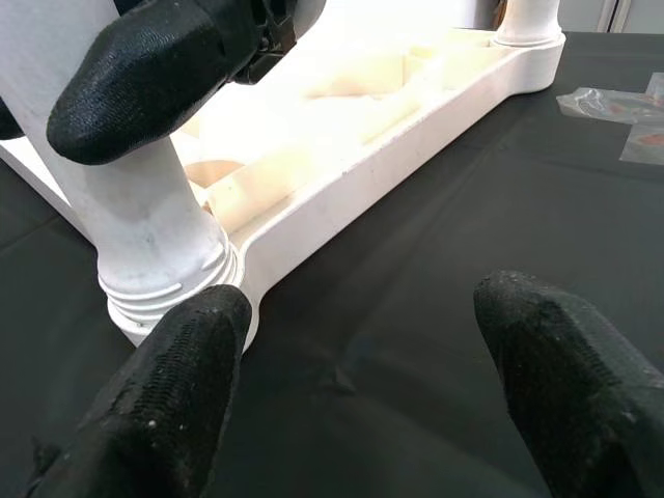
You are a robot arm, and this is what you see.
Q1. Is the surface at (584, 409) at a shallower depth than the surface at (222, 34)? Answer yes or no.
A1. yes

Q2. Checking: how far is the surface at (132, 248) from my camera right now?
A2. 156 mm

Q3. The surface at (135, 372) vs the surface at (271, 323), which is nearer the lens?
A3. the surface at (135, 372)

Q4. If you stretched a string from the surface at (222, 34) straight to the surface at (34, 295), how long would it be?
A4. 230 mm

Q5. Out of the surface at (34, 295) and the surface at (183, 388), which one is the farther away?
A5. the surface at (34, 295)

Q6. Tell me how far it is between the surface at (271, 323) and the surface at (584, 409).
A6. 176 mm

Q7. Next, the distance between the surface at (132, 248) and the surface at (135, 372).
A7. 104 mm

